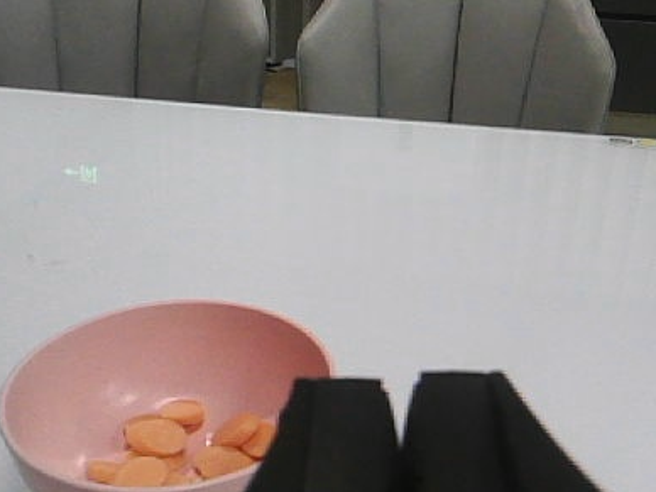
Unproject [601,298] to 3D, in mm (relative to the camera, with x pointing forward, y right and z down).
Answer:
(551, 183, 35)

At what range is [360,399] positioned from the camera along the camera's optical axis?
10.8cm

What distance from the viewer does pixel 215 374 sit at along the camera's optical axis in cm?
41.8

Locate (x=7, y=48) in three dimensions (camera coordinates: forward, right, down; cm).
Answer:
(133.9, -50.1, -31.2)

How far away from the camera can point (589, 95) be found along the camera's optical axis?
116.9 centimetres

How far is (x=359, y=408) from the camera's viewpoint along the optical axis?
10.5 centimetres

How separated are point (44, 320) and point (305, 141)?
14.97 inches

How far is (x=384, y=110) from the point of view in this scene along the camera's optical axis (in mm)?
1311

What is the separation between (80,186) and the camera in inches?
27.53

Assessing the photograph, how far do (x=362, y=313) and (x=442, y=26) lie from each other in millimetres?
880

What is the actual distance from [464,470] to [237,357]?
0.328m

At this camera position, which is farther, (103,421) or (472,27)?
(472,27)

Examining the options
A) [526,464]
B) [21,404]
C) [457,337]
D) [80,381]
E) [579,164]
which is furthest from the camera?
[579,164]

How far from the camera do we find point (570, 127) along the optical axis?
1198 mm

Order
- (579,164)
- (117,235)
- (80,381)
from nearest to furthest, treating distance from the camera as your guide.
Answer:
(80,381), (117,235), (579,164)

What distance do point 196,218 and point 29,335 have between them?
0.603 feet

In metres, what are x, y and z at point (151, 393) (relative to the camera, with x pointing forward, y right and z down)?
(0.415, -0.085, 0.071)

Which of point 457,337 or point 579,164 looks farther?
point 579,164

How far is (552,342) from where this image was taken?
0.499 meters

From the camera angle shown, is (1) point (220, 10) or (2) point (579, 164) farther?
(1) point (220, 10)

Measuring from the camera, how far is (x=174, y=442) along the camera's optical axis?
38.8cm

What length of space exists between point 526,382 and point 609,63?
0.829 meters

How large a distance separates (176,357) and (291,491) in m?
0.340
